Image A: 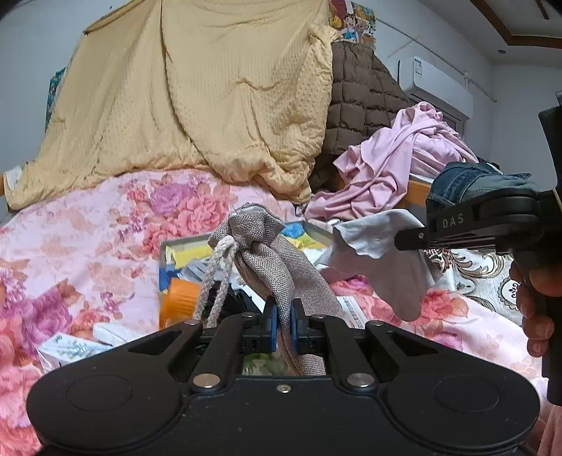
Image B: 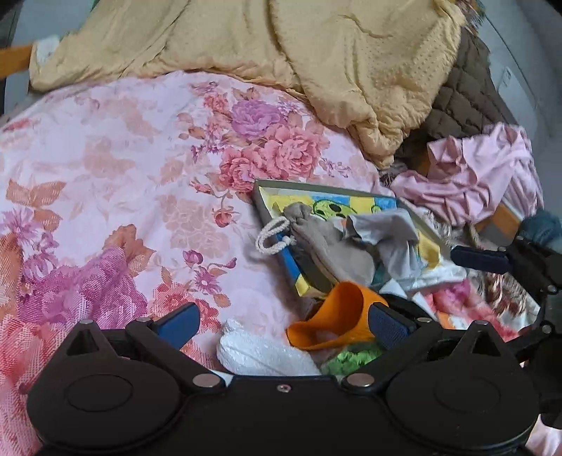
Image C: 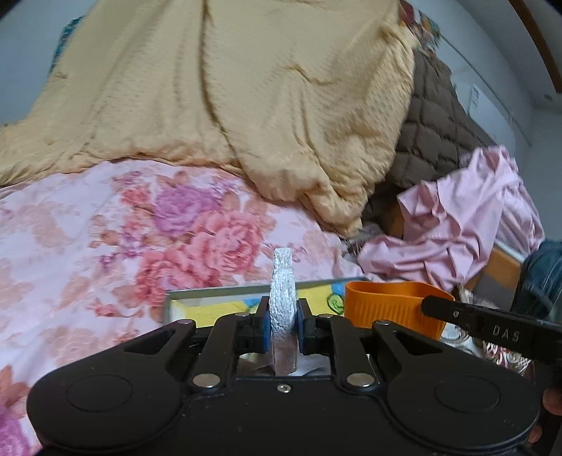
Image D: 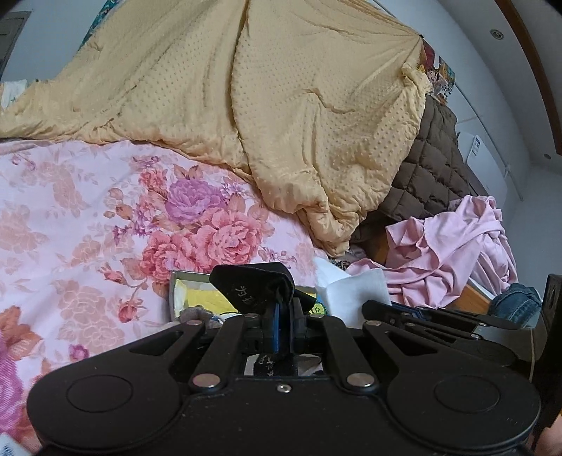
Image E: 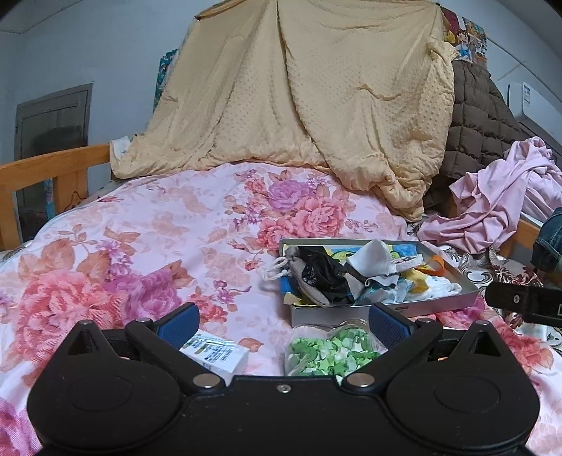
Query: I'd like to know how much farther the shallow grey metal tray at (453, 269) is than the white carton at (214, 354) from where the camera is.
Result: 8.6 inches.
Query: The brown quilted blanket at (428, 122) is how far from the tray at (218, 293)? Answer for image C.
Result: 26.6 inches.
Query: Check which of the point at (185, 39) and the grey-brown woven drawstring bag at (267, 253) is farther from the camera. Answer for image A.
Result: The point at (185, 39).
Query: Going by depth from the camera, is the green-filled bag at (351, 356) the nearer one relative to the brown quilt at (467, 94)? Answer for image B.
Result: Yes.
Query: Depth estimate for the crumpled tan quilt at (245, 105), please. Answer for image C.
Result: 25.9 inches.
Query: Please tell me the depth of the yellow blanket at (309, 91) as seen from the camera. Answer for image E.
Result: 35.2 inches.
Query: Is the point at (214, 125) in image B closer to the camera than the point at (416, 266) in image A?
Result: No.
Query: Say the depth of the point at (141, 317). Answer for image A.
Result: 12.8 inches.
